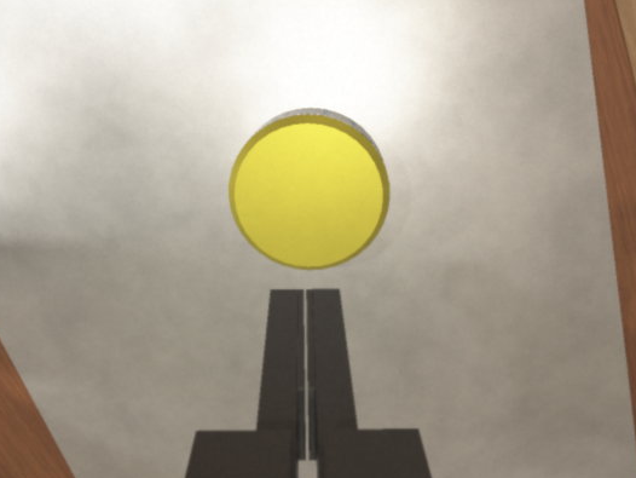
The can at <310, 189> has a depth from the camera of 27.7 cm.
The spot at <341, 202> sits 27.9 cm from the camera.
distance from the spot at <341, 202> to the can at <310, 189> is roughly 1.8 cm
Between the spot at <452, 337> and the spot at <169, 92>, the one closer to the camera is the spot at <169, 92>.
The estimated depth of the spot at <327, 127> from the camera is 26.5 cm.
